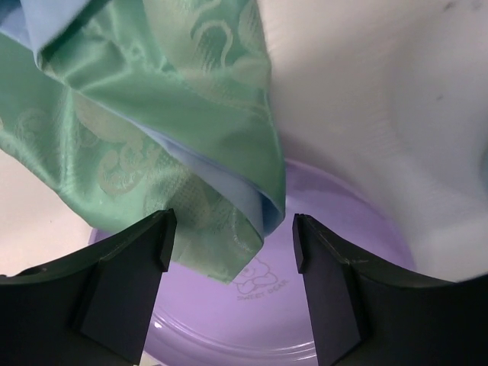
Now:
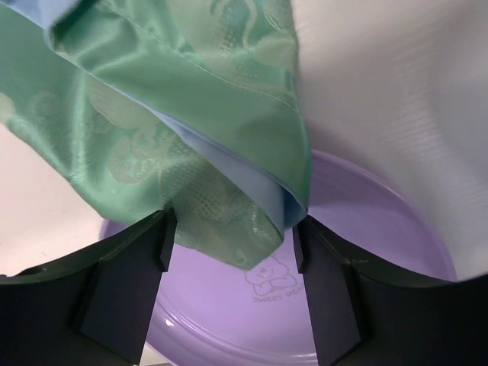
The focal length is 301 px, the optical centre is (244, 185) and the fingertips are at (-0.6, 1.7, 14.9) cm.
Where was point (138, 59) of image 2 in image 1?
[123, 78]
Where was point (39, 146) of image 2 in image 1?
[27, 160]
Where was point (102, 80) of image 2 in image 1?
[89, 98]
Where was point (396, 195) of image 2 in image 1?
[360, 198]
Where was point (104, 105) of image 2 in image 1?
[90, 121]
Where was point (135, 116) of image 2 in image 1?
[121, 130]
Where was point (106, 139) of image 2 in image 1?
[94, 152]
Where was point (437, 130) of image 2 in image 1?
[397, 137]
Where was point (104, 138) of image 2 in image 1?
[91, 151]
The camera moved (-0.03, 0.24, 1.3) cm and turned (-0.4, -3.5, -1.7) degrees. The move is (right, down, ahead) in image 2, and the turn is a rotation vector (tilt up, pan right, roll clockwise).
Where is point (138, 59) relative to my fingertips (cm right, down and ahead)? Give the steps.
Same point in image 1: (123, 78)
Lens distortion: small
Without the rotation = (123, 78) rotated by (0.4, 3.5, 1.7) degrees = (147, 75)
Parallax in y = 75 - 59 = 16 px
Pixels from centre = 75 - 185 = -110 px
Depth = (focal length * move down - pixels from centre * move ahead) / parallax = (301 * 0.24 - (-110) * 1.3) / 16 = (72.24 - (-143)) / 16 = 215.24 / 16 = 13.5 cm
Right of the camera = (x - centre x) * depth / focal length = (138 - 244) * 13.5 / 301 = -4.8 cm
Down from the camera = (y - centre y) * depth / focal length = (59 - 185) * 13.5 / 301 = -5.7 cm
Offset = (right, down, depth) - fingertips = (-4.8, -5.7, 13.5) - (-0.6, 1.7, 14.9) = (-4.2, -7.4, -1.4) cm
Would closing now pinch that exact spot? no
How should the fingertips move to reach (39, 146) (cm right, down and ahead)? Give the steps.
Same point in image 1: (27, 160)
Lens distortion: small
Without the rotation = (27, 160) rotated by (0.4, 3.5, 1.7) degrees = (54, 153)
Parallax in x = 54 - 39 = 15 px
Pixels from centre = 54 - 244 = -190 px
Depth = (focal length * move right - pixels from centre * move ahead) / parallax = (301 * (-0.03) - (-190) * 1.3) / 15 = (-9.03 - (-247)) / 15 = 237.97 / 15 = 15.9 cm
Right of the camera ≈ -11.0 cm
Down from the camera ≈ -2.1 cm
Offset = (right, down, depth) - fingertips = (-11.0, -2.1, 15.9) - (-0.6, 1.7, 14.9) = (-10.4, -3.8, 1.0) cm
Would closing now pinch that exact spot? no
